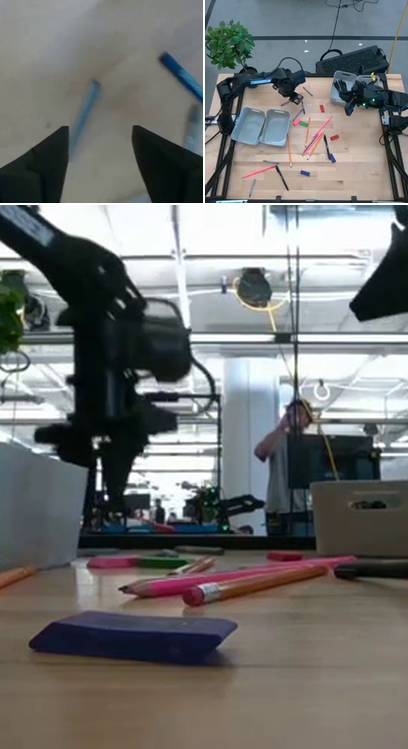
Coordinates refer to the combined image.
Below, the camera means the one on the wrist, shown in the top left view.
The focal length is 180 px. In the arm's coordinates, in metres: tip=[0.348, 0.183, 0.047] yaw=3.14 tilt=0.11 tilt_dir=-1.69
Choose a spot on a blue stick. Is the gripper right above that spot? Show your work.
Blue stick: pixel (194, 87)
Spot straight below the gripper: (95, 111)
Error right in the picture ≈ 0.082 m
Error up in the picture ≈ 0.021 m
Picture right, in the arm's axes = (cos(yaw), sin(yaw)) = (cos(3.14), sin(3.14)) = (-1.000, 0.002)
Picture up, in the arm's axes = (-sin(yaw), cos(yaw)) = (-0.002, -1.000)
Move = error right · picture right + error up · picture up = 0.082 · (-1.000, 0.002) + 0.021 · (-0.002, -1.000) = (-0.082, -0.021) m
New position = tip + move = (0.348, 0.183) + (-0.082, -0.021) = (0.266, 0.162) m
Distance to move = √((-0.082)² + (-0.021)²) = 0.085 m
Lined up (within 0.02 m)? 0.085 ≥ 0.02, so no
